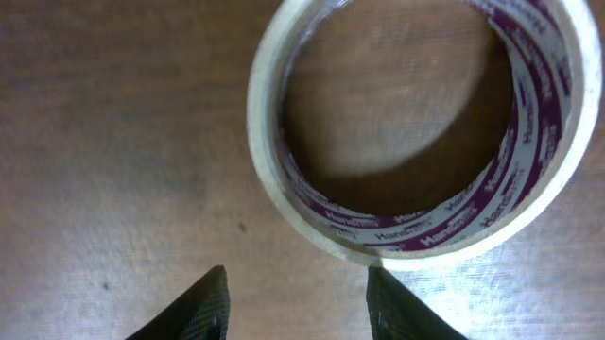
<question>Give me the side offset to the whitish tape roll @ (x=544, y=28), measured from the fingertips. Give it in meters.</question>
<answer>right: 0.064 meters</answer>
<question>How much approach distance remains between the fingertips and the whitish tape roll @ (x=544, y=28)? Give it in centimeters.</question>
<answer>1.6 centimeters</answer>
